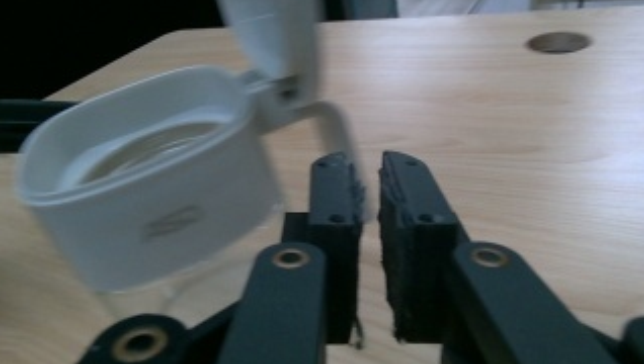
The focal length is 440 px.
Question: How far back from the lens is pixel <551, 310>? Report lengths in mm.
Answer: 61mm.

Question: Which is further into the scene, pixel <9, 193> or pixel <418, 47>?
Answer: Pixel <418, 47>.

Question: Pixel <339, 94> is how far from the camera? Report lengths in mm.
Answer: 372mm.

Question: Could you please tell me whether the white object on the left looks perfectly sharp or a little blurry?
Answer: A little blurry

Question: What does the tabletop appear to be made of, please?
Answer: The tabletop appears to be made of light wood or a wood-look laminate.

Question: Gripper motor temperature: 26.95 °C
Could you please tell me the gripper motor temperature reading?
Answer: 26.95 °C

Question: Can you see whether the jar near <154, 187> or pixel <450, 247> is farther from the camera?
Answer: The jar near <154, 187>.

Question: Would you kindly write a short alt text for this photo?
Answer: A dark robotic gripper beside a white container with its lid open on a light wood-grain table.

